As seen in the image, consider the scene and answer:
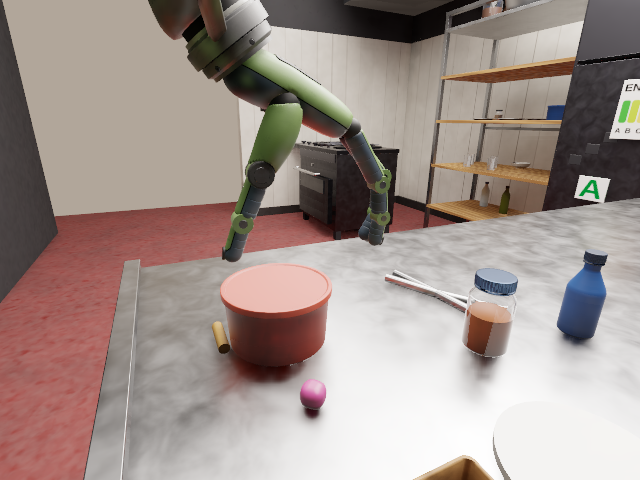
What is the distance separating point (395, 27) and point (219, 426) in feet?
16.919

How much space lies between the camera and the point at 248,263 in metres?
0.776

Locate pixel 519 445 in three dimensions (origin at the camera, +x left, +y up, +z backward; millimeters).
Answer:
(-191, -197, -334)

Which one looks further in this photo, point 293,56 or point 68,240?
point 293,56

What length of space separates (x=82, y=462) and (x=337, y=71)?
435.8cm

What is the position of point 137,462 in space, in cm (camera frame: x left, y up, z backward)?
(16.9, -20.6, -32.2)

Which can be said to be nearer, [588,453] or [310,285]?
[588,453]

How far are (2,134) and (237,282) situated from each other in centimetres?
329.3

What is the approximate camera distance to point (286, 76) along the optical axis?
0.250 meters

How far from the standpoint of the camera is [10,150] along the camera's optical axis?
277.5 centimetres

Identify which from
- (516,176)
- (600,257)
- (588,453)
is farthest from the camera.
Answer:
(516,176)

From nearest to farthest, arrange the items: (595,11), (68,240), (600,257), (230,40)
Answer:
(230,40) < (600,257) < (595,11) < (68,240)

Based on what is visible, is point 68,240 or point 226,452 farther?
point 68,240

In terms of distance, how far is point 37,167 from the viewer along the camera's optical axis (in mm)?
3346

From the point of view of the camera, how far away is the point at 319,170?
367.9 cm

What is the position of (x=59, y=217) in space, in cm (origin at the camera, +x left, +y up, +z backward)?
(321.4, 27.8, -429.6)

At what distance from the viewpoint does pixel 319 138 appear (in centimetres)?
448.7

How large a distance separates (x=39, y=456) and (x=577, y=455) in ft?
5.446

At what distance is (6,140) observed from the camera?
2.726 metres

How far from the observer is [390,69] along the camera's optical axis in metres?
4.616

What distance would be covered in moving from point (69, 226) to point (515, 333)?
464.1 cm

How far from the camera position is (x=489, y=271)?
0.475 m

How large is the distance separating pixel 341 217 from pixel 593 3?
2.316 metres
